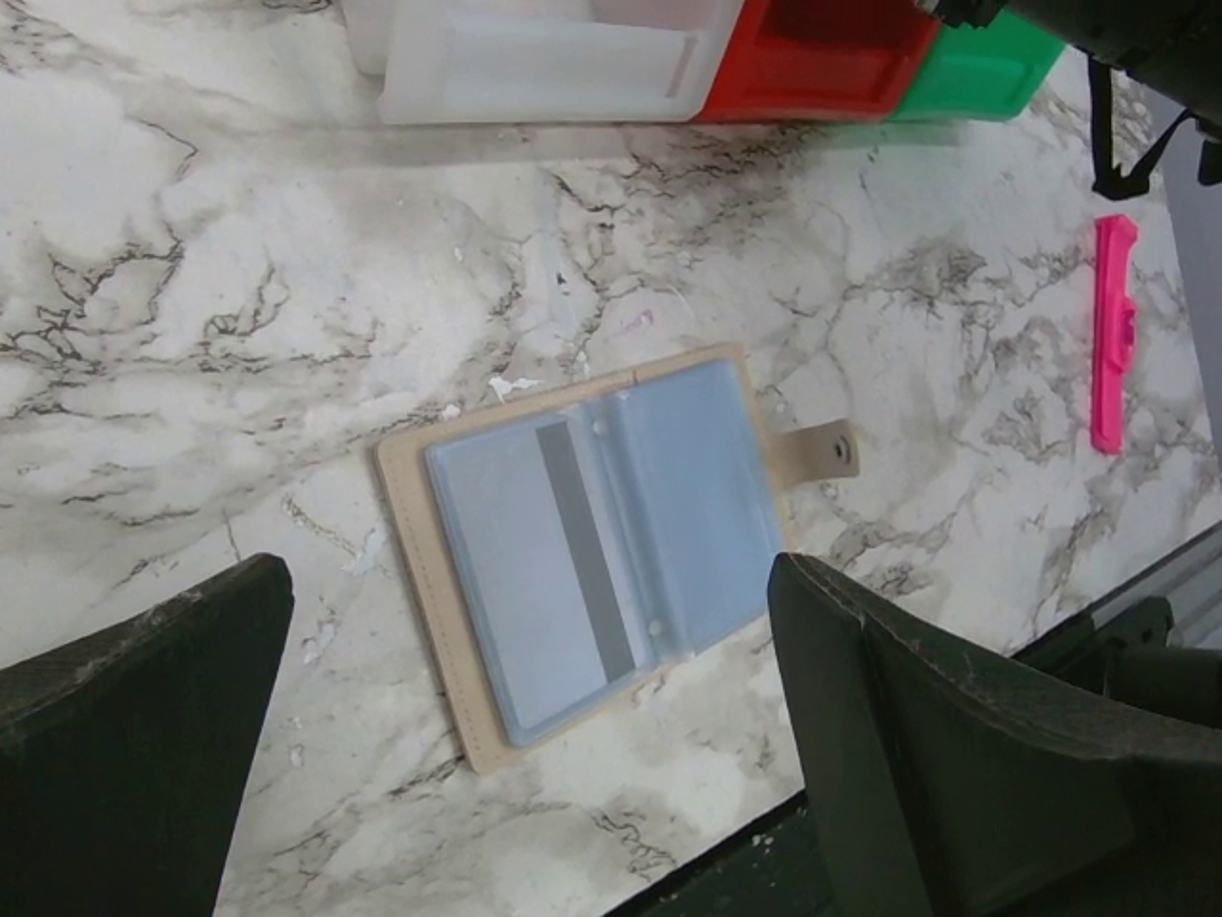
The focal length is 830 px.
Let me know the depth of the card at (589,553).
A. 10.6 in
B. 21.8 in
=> A
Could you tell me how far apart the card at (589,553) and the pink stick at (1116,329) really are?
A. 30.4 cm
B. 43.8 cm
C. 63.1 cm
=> B
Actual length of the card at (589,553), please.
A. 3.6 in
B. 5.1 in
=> A
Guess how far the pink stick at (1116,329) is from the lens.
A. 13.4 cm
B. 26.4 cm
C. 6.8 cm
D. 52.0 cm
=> D
